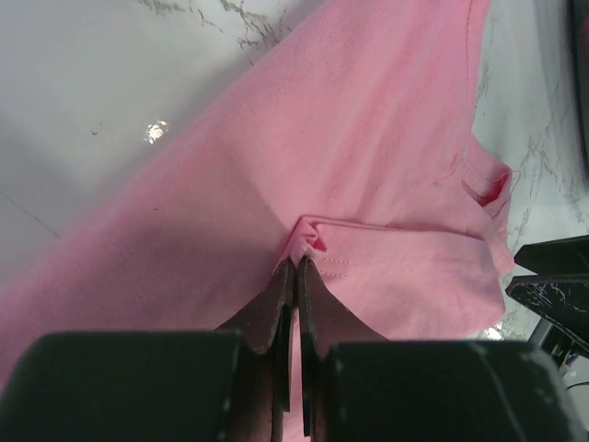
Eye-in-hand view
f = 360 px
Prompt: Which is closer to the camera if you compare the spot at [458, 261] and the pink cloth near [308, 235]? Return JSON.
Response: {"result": "pink cloth near [308, 235]"}

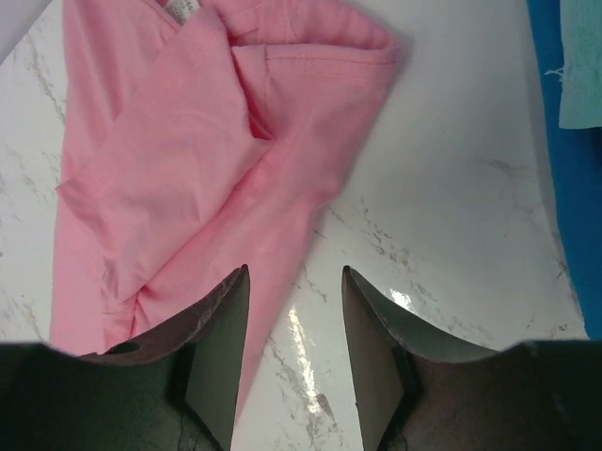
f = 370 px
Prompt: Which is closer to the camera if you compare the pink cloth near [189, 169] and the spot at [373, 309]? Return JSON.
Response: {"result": "spot at [373, 309]"}

